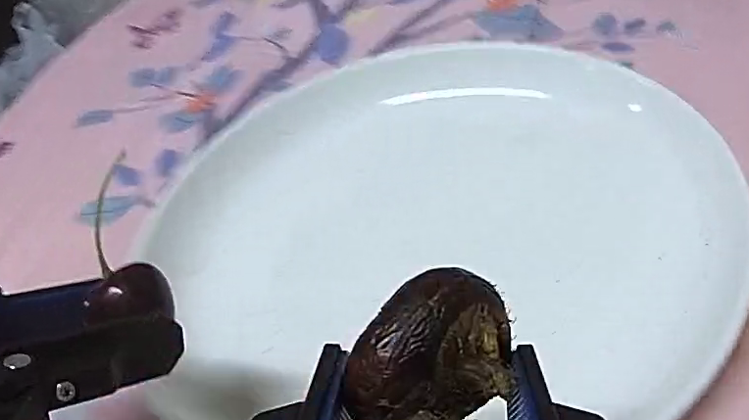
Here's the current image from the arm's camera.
Which side of the dark cherry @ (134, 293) is the dark wrinkled fruit @ (434, 354) on in the image, left or right?
right
which direction in depth does the dark cherry travel to get to the dark wrinkled fruit @ (434, 354): farther from the camera or closer to it?
closer
Is the measured width of the dark wrinkled fruit @ (434, 354) above 16mm?
yes
